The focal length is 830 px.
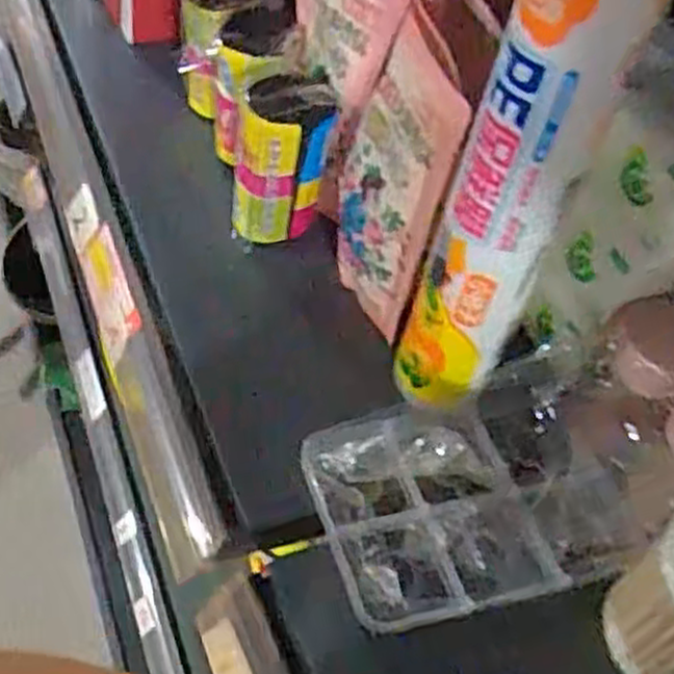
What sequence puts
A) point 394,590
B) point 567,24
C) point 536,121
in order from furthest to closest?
point 394,590
point 536,121
point 567,24

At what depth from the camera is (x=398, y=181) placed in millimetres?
437

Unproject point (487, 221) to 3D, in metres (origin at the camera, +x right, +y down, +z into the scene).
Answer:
(0.063, -0.050, 0.366)

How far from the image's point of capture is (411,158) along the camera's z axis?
0.43 meters

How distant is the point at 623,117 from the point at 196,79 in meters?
0.32

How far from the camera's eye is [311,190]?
52.7 cm

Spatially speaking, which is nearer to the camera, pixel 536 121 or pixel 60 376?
pixel 536 121

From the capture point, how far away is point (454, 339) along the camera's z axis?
1.402 ft

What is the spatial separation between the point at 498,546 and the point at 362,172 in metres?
0.22

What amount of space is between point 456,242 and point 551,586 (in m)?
0.17

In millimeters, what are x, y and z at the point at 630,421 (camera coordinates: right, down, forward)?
(136, 39, 416)

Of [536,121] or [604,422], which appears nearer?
[536,121]

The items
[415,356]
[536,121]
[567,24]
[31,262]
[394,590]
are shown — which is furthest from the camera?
[31,262]

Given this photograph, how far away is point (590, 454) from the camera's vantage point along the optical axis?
0.43 m

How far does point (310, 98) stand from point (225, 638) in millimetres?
299

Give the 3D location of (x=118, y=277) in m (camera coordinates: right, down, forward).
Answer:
(-0.142, -0.039, 0.521)

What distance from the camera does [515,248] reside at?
373 mm

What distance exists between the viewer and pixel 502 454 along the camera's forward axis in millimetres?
458

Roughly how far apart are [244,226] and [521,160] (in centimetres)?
23.6

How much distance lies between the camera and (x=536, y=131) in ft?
1.08

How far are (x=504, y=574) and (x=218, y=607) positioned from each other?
0.14 metres

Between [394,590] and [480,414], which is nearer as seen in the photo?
[394,590]

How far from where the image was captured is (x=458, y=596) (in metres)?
0.40
